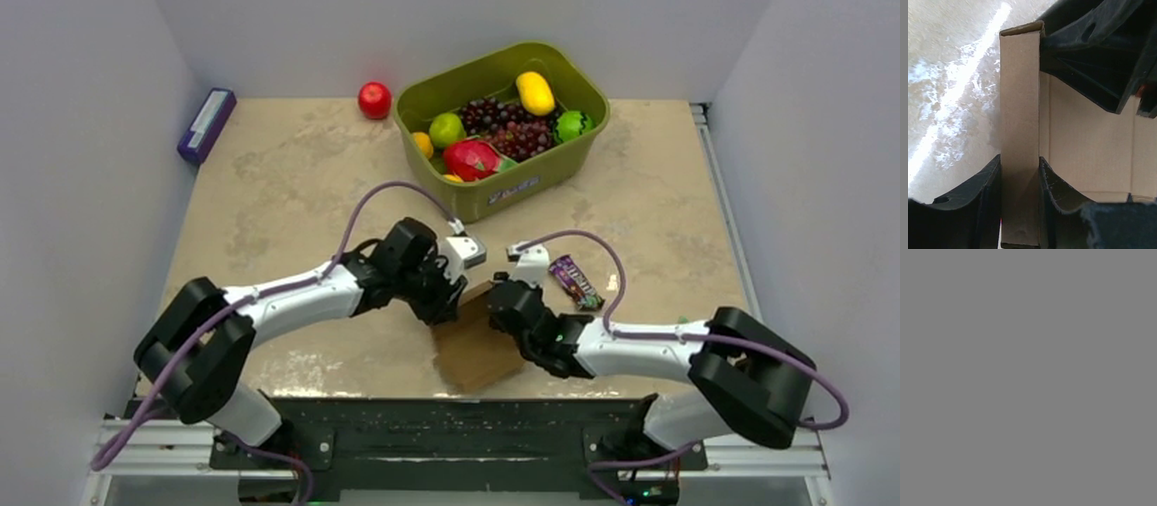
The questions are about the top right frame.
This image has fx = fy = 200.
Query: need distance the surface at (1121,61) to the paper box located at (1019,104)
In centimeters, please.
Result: About 6.0 cm
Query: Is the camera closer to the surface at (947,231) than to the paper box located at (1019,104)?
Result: Yes
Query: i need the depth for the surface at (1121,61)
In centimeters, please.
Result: About 10.9 cm
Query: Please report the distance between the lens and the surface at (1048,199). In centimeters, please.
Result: About 7.3 cm
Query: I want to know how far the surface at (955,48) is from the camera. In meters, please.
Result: About 0.179 m
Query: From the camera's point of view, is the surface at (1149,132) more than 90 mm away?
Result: Yes
